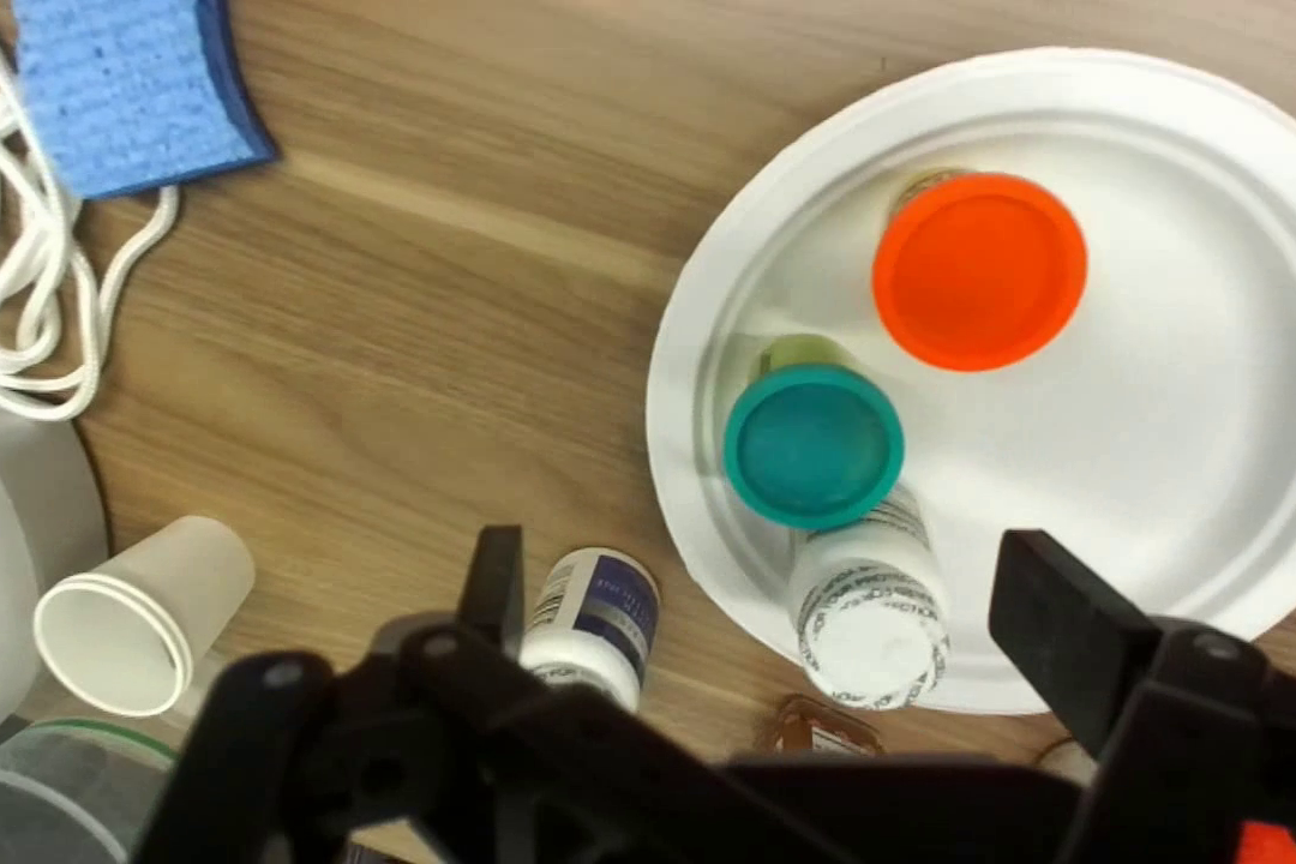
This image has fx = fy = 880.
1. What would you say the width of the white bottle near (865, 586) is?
4.3 centimetres
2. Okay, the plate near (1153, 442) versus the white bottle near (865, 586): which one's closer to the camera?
the white bottle
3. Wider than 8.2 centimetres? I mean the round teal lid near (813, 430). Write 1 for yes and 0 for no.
0
